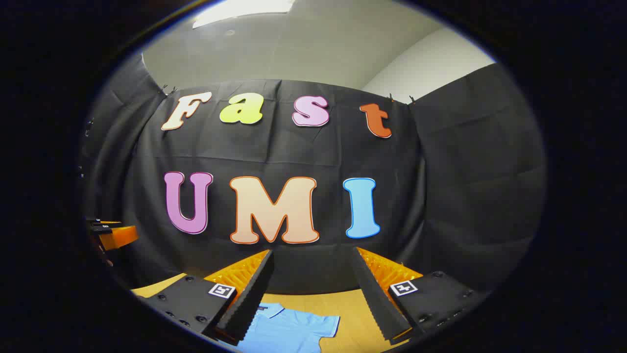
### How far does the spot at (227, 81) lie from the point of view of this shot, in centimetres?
66.8 centimetres

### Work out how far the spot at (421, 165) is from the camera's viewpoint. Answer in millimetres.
797 millimetres

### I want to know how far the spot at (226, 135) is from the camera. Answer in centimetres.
61.0 centimetres

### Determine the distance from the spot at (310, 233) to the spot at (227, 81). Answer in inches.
42.2 inches

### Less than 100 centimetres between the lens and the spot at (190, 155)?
yes

